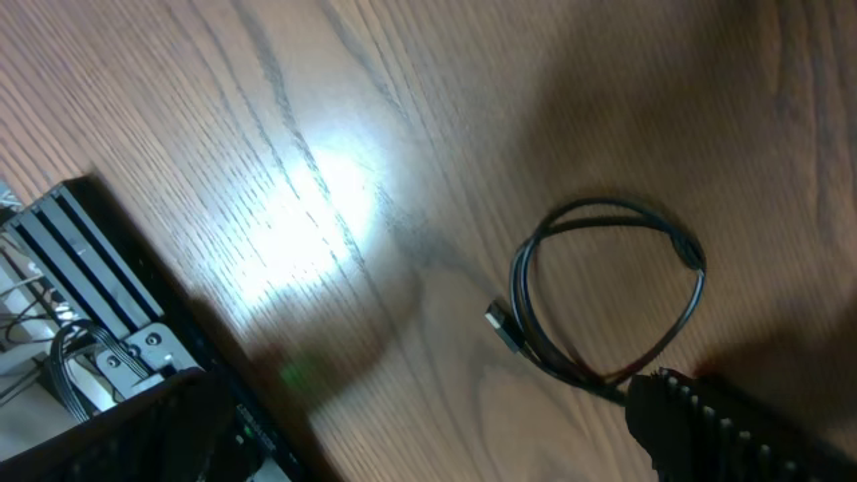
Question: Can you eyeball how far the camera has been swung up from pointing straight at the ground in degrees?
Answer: 19

